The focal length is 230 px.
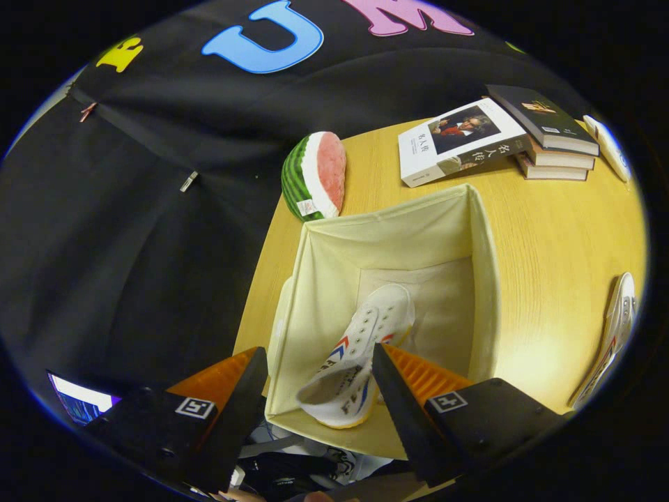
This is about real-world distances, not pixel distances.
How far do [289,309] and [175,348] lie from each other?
772 millimetres

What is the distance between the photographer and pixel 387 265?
1.175ft

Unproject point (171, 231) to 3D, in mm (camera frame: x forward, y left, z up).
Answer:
(711, 617, 95)

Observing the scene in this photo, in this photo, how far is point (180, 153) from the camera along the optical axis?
0.701 m

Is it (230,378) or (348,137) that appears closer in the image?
(230,378)

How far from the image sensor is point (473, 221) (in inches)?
7.92

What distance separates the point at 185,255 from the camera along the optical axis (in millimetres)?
744

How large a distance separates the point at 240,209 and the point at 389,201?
0.719 m

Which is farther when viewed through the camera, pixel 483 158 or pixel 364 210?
pixel 364 210

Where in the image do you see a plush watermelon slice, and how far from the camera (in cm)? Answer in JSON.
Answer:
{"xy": [316, 174], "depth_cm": 44.4}

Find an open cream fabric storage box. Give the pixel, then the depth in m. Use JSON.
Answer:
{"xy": [479, 230], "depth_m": 0.176}

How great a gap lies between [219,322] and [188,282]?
0.229m

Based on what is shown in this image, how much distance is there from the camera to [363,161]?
556mm

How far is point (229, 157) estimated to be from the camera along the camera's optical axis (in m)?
0.761

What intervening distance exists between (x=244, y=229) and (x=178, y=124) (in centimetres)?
59.9

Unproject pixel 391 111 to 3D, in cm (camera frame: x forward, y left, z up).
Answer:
(56.6, -18.6, 49.6)

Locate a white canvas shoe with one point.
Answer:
(357,355)

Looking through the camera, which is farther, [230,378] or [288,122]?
[288,122]

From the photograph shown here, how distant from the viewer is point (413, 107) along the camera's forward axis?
1.750 feet

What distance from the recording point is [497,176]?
1.094 ft
